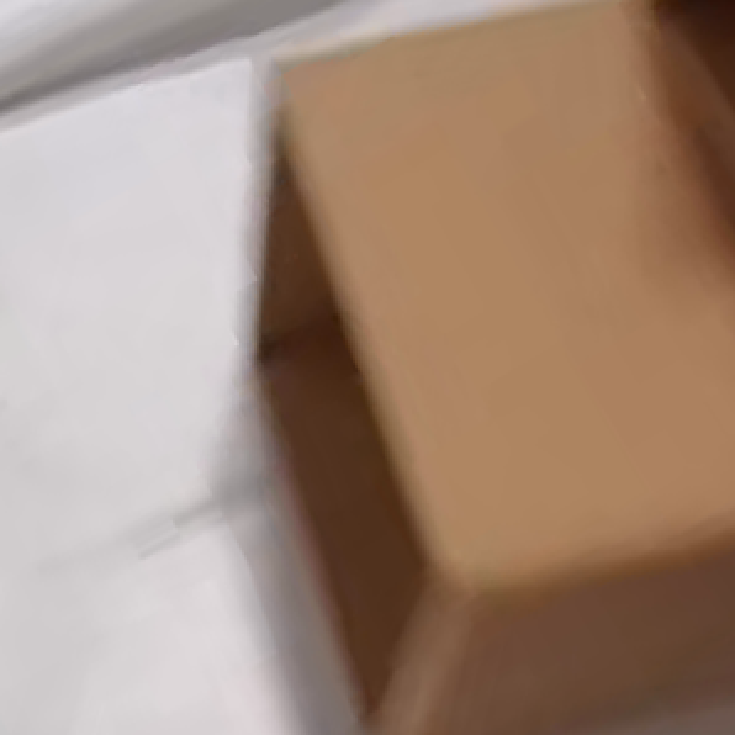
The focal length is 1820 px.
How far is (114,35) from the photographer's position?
0.464 metres

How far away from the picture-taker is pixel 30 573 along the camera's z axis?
0.404 metres

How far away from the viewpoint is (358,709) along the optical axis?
0.402 meters

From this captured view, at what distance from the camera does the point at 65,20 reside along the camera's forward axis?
46.0 centimetres

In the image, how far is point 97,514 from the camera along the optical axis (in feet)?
1.339

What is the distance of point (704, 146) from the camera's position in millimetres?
330

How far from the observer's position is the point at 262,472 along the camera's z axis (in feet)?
1.340

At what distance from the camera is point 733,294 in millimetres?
319

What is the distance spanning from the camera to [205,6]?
0.468 m
